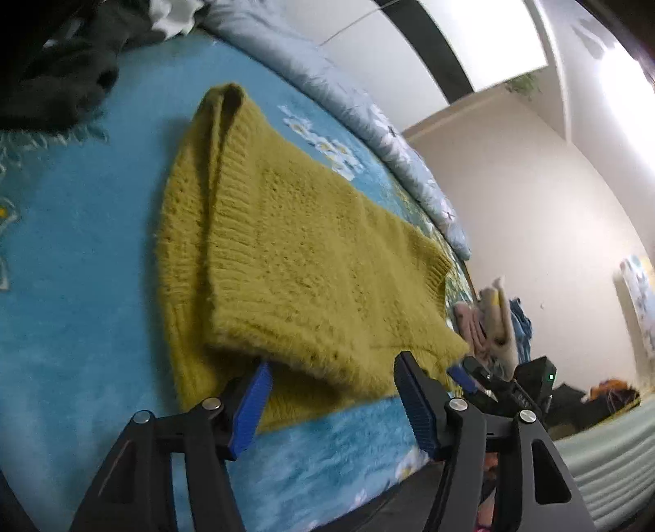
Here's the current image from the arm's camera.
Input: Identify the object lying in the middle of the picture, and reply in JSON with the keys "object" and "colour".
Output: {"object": "folded knit garment", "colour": "olive yellow"}
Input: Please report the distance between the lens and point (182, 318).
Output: About 10.8cm.
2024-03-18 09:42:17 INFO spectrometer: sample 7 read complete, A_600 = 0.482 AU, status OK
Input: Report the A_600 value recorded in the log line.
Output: The recorded A_600 value is 0.482 AU.
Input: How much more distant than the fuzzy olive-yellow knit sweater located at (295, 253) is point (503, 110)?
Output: by 197.6cm
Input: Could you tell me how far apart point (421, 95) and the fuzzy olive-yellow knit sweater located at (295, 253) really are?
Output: 211.6cm or so.
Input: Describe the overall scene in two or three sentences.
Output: A folded olive-yellow knit lies on a blue, flower-patterned covering, with two black gripper jaws with blue pads reaching in from the bottom. The view is tilted, showing a pale wall, white and black cabinet panels and a bright light in the background. More fabrics are visible around the edges, including dark cloth at the upper left and a small pile of clothes on the right.
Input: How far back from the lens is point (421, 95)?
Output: Looks like 146.4cm.
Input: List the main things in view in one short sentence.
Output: In view are a yellow knit garment, a blue floral covering, a rolled grey-blue floral fabric, dark cloth, black gripper parts, a pile of clothes and black-and-white cabinet panels.
